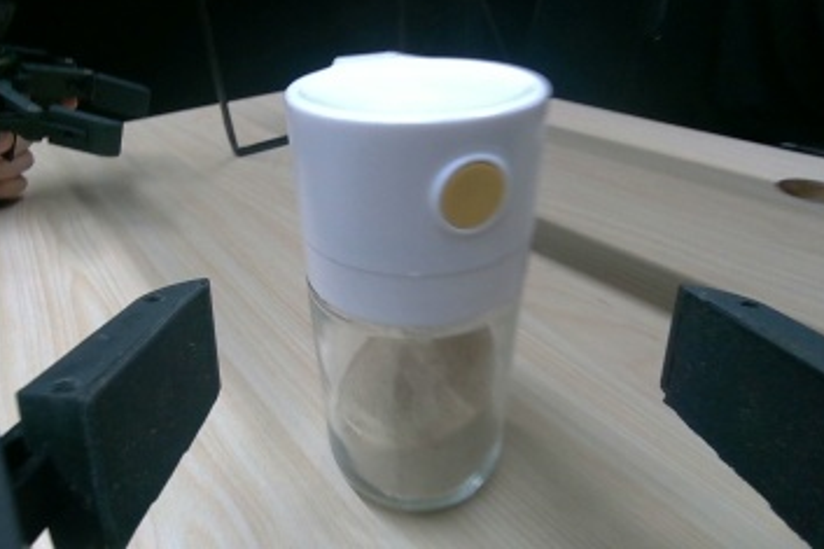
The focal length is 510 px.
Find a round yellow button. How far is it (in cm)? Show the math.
Location: (472, 192)
Edges: (472, 162), (472, 227)
Size in the image = 227 - 162 = 65 px
Actual size: about 2.0 cm
Depth = focal length * actual size / size in the image = 510 * 2.0 / 65 = 15.7 cm
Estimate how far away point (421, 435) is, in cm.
19.3
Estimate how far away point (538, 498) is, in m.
0.214
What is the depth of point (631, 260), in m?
0.375
